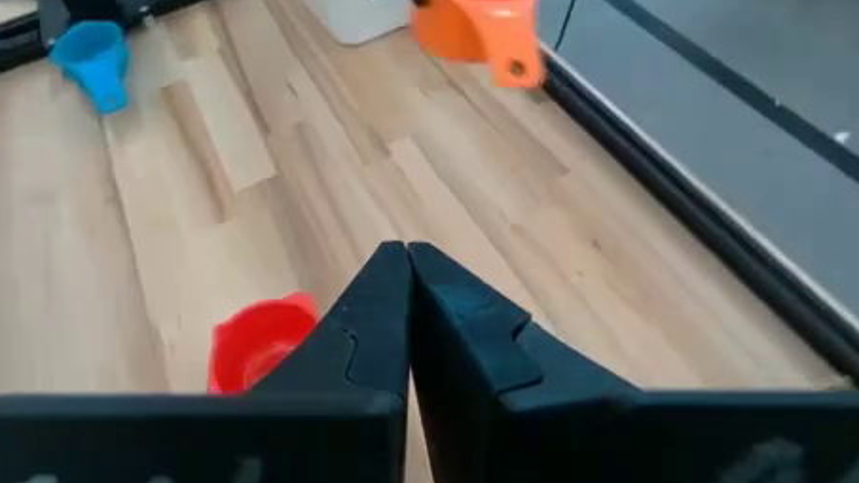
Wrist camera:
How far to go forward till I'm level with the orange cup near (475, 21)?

10.5 inches

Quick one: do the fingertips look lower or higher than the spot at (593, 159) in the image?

lower

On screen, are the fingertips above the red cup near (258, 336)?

yes

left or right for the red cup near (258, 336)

left

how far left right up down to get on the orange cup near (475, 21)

2.4 inches to the right, 0.2 inches up

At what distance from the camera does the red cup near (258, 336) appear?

16.0 inches

